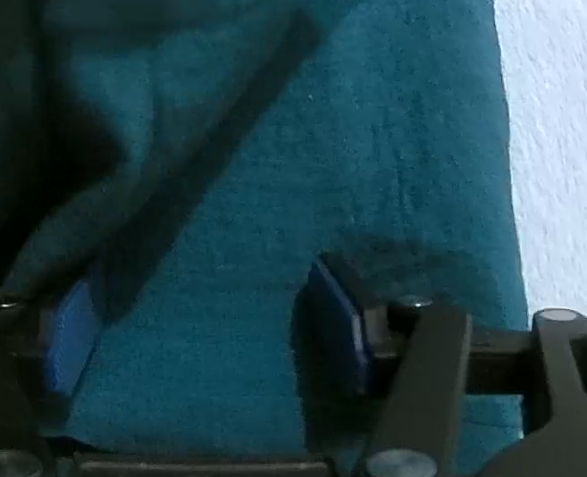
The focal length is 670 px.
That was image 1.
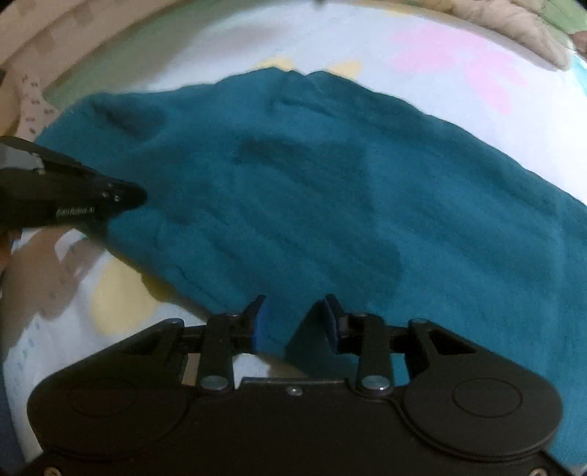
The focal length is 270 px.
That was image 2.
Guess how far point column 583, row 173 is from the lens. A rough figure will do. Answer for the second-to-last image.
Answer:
It's about 160 millimeters away.
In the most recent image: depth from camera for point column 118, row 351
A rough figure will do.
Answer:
Roughly 66 millimeters from the viewpoint.
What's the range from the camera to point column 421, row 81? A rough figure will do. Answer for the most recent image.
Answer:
Somewhere near 275 millimeters.
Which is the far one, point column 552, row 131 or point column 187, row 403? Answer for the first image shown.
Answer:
The farther one is point column 552, row 131.
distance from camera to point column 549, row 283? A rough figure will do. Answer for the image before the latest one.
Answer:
Roughly 153 millimeters.
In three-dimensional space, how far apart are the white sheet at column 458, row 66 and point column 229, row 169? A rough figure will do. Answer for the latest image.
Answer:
Roughly 382 millimeters.
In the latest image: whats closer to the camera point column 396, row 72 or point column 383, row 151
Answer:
Looks like point column 383, row 151.
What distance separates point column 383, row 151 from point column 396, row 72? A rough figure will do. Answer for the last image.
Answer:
About 186 millimeters.
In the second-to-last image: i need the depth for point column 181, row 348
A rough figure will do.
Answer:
Around 137 millimeters.
